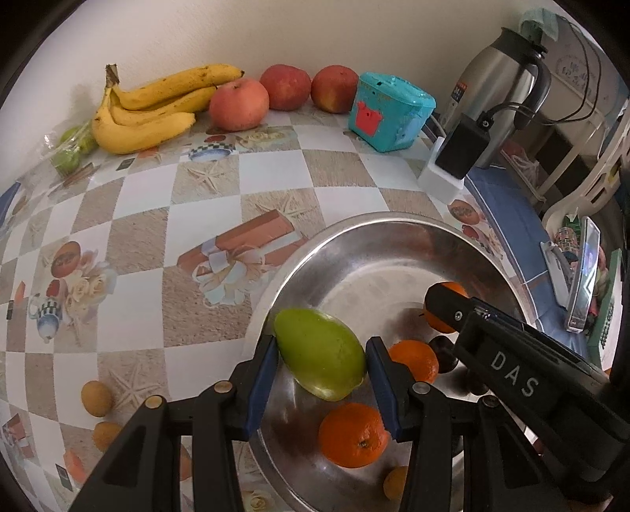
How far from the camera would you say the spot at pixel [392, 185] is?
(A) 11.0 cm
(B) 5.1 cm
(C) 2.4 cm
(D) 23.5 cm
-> (D) 23.5 cm
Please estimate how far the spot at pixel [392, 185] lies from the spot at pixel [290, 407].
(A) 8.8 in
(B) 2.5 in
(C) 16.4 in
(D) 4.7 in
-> (A) 8.8 in
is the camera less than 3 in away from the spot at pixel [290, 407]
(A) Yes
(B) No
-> (B) No
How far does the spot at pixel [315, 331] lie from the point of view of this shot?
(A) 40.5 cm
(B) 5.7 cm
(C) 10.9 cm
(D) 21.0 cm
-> (C) 10.9 cm
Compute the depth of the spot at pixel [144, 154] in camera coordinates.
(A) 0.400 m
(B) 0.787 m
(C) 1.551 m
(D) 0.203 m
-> (D) 0.203 m
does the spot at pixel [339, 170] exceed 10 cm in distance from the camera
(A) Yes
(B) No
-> (A) Yes
